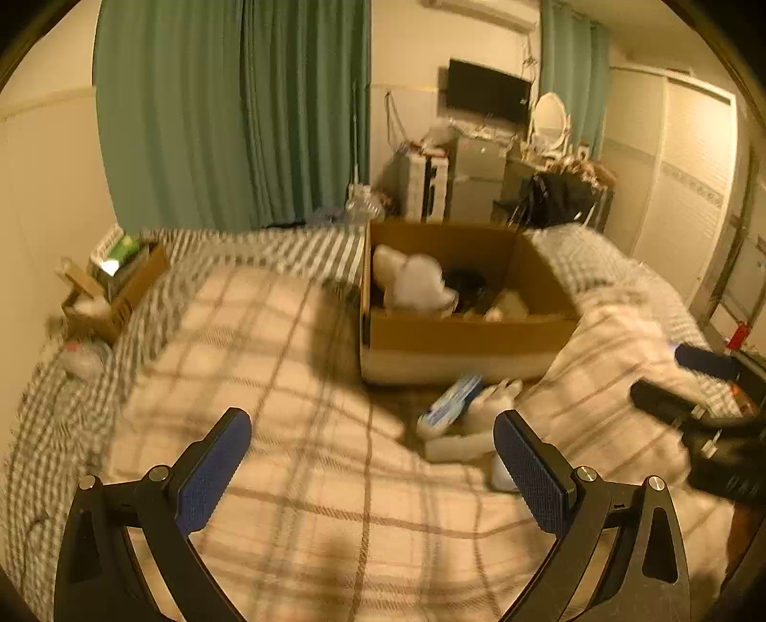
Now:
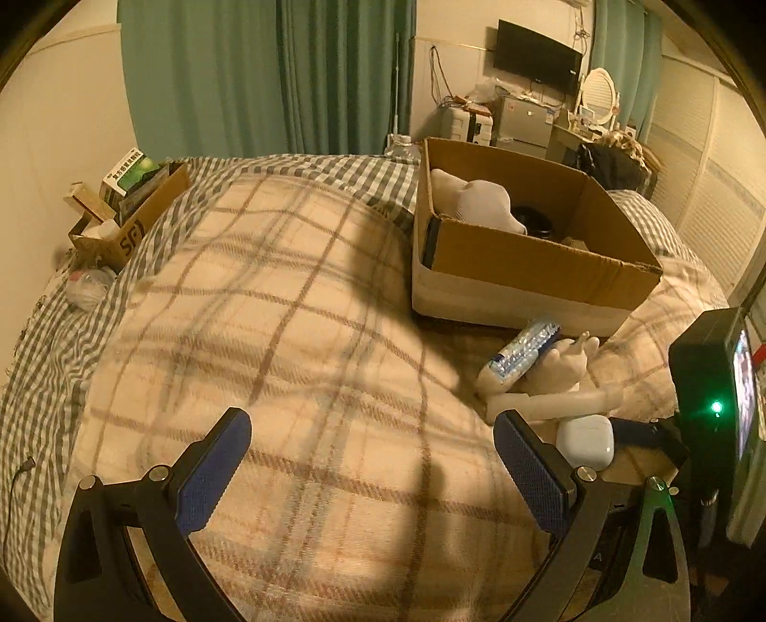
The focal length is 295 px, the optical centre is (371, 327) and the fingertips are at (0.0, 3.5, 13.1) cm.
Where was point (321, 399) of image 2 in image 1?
[292, 455]
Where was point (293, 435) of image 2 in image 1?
[273, 478]
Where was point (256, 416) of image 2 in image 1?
[246, 467]
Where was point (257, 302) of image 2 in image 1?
[240, 386]
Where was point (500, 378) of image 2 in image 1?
[430, 427]
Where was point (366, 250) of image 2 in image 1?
[322, 331]
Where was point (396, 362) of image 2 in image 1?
[347, 424]
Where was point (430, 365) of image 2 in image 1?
[377, 422]
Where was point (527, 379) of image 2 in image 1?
[460, 422]
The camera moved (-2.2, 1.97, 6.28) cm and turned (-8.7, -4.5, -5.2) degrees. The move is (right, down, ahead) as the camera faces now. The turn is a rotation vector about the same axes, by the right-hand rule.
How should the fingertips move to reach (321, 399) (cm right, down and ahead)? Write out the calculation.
Match in image 1: (292, 455)
Lens distortion: too large to triangulate
Depth ≈ 13.9 cm
Right of the camera = (x - centre x) · depth / focal length = (321 - 371) · 13.9 / 295 = -2.4 cm
Down from the camera = (y - centre y) · depth / focal length = (399 - 327) · 13.9 / 295 = 3.4 cm
From the fingertips = (right, down, depth) - fingertips = (-2.4, 3.4, 13.9) - (0.0, 3.5, 13.1) = (-2.4, -0.1, 0.8) cm
Between the fingers? maybe
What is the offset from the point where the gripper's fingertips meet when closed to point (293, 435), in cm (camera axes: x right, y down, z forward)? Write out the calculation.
Match in image 1: (273, 478)
Lens distortion: too large to triangulate
Depth ≈ 11.7 cm
Right of the camera ≈ -3.4 cm
Down from the camera ≈ 4.6 cm
From the fingertips = (right, down, depth) - fingertips = (-3.4, 4.6, 11.7) - (0.0, 3.5, 13.1) = (-3.4, 1.1, -1.4) cm
Between the fingers? maybe
